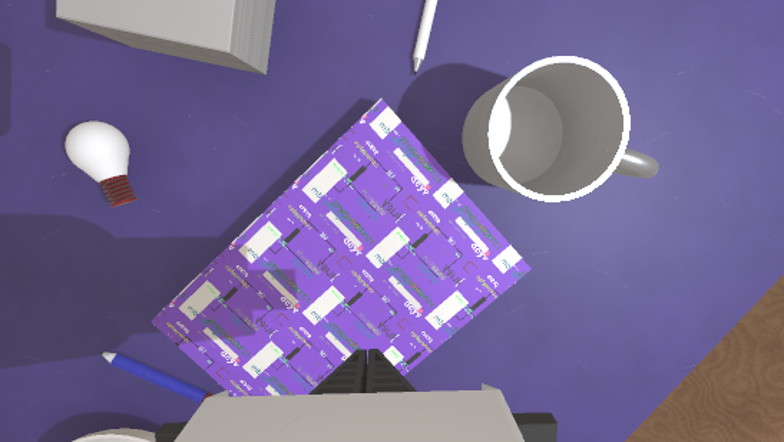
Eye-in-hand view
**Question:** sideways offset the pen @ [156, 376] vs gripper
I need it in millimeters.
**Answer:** 164 mm to the left, approximately.

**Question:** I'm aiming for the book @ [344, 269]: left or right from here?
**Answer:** Left!

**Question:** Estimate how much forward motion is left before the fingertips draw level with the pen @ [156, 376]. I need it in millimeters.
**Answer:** That'd be 129 mm.

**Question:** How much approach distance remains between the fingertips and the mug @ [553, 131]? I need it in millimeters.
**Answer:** Something like 130 mm.

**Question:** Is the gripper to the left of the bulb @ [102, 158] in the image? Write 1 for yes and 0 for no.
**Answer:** 0

